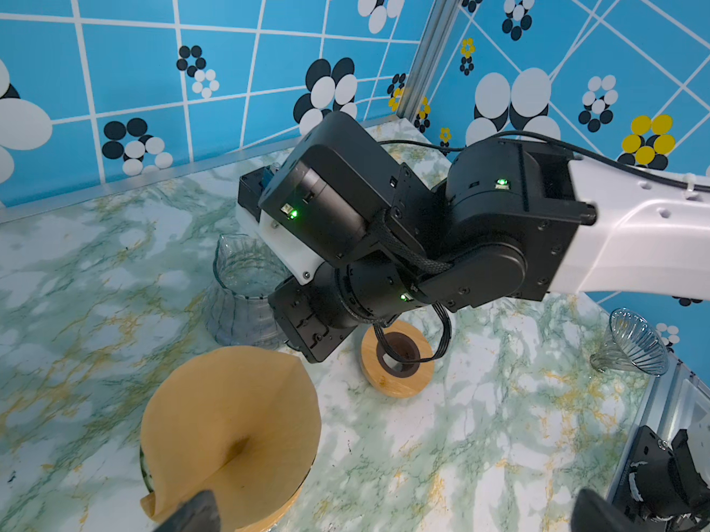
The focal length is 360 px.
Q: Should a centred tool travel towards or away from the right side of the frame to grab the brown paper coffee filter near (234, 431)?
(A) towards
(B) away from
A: B
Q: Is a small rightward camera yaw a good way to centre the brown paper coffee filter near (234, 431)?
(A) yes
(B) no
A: B
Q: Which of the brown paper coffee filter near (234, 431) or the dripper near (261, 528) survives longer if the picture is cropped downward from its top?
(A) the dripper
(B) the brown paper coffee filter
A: A
